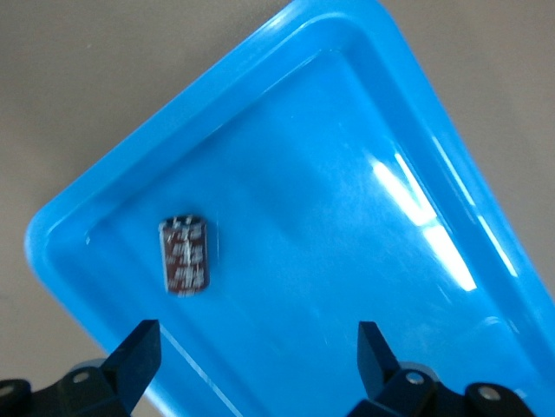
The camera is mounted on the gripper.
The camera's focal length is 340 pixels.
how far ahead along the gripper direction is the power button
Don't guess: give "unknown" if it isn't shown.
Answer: unknown
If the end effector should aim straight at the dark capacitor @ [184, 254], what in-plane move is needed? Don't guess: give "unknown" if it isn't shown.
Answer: left: 4.9 cm / up: 3.3 cm
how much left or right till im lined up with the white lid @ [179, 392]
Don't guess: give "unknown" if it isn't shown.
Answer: unknown
